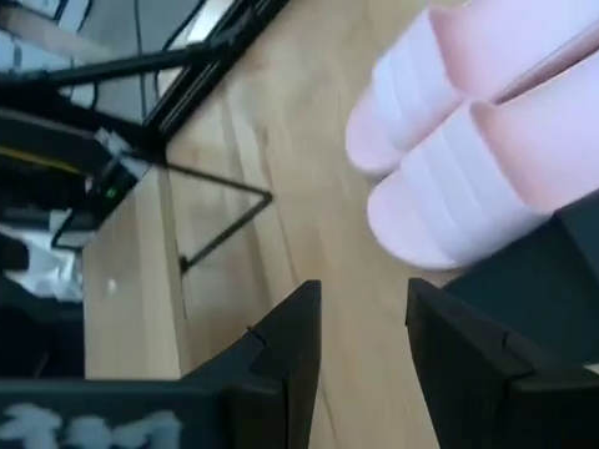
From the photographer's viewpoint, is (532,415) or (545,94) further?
(545,94)

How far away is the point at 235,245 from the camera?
54.2 centimetres

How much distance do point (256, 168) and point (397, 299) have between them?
26.8 cm

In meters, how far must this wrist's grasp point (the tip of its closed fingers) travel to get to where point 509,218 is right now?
0.181

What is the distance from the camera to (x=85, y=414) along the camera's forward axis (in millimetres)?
36

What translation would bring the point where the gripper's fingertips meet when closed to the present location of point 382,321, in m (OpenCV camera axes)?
(0.059, 0.069, 0.254)

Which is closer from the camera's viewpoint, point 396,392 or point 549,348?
point 549,348

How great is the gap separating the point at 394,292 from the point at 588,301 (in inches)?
6.22

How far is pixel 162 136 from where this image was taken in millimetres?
725

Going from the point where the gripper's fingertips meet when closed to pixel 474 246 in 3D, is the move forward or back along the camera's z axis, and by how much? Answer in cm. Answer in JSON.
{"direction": "forward", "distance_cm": 16.2}

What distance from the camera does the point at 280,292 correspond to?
0.465 metres

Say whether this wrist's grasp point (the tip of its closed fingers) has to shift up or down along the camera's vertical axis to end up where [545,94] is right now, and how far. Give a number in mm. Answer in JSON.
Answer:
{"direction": "up", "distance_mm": 107}

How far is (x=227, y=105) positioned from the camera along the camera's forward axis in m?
0.606

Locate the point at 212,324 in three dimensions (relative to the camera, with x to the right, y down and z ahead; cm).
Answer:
(-11.7, 13.7, 55.5)

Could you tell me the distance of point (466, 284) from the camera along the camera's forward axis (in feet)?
0.929

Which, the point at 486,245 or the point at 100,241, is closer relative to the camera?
the point at 486,245

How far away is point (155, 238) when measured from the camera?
1.240 ft

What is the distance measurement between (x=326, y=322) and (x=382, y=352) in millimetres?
72

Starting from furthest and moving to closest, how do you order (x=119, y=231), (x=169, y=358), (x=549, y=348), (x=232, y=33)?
(x=232, y=33) > (x=119, y=231) > (x=169, y=358) > (x=549, y=348)

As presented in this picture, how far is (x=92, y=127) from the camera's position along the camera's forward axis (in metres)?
0.652

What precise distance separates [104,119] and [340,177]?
441 mm

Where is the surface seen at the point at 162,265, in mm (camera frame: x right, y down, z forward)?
(-120, 36, 361)

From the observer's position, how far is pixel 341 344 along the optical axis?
39.3 centimetres

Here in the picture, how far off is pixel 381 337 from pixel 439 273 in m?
0.083

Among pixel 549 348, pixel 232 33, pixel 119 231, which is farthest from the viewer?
pixel 232 33

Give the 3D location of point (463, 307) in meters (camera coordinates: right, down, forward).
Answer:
(0.035, 0.018, 0.083)

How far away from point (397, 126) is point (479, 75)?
0.231 feet
